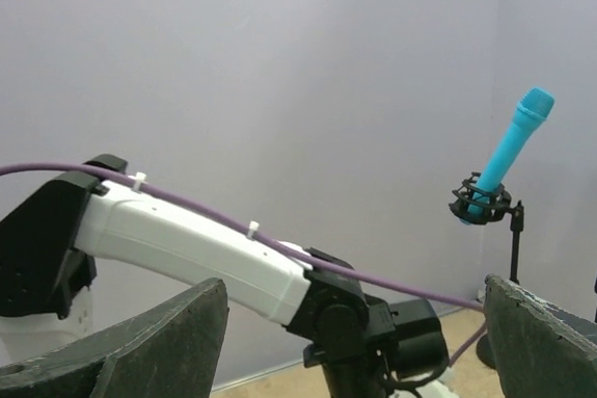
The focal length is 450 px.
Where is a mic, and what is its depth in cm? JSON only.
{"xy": [537, 103], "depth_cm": 64.3}
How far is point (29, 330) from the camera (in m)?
0.35
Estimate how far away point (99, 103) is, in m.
0.61
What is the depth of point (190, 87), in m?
0.66
